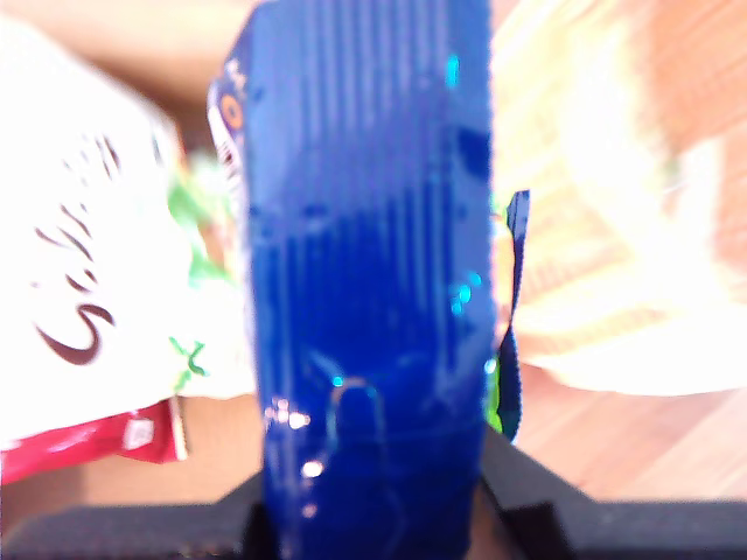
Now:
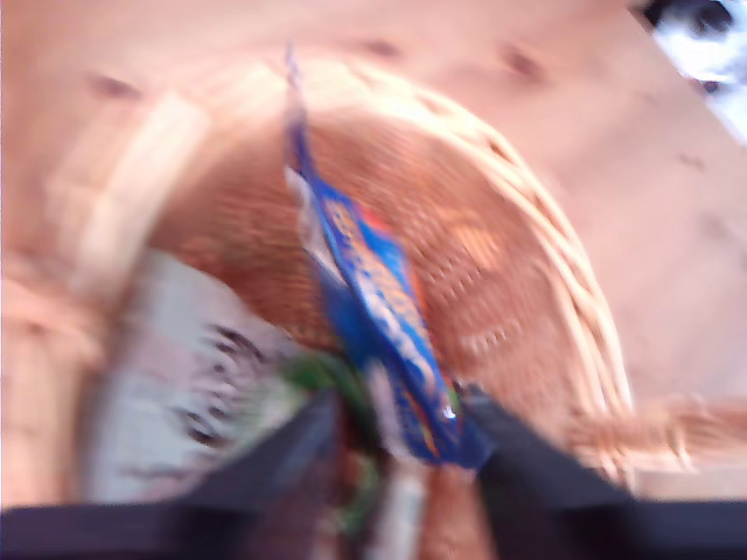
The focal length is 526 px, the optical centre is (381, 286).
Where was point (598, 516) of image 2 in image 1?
on the gripper
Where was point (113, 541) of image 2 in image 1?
on the gripper
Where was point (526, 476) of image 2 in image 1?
on the gripper
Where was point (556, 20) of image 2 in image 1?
out of view
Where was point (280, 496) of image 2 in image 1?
on the gripper
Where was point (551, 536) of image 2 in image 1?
on the gripper
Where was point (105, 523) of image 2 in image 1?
on the gripper
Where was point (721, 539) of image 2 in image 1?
on the gripper
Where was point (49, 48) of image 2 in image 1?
out of view
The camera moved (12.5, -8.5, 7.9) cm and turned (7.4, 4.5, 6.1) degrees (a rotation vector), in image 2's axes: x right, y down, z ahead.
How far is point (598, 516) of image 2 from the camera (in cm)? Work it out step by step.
Match in image 1: it moves with the camera, so can't triangulate
Depth ~ 6.4 cm
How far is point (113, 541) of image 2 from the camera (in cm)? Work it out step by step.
Match in image 1: it moves with the camera, so can't triangulate
Depth ~ 5.4 cm
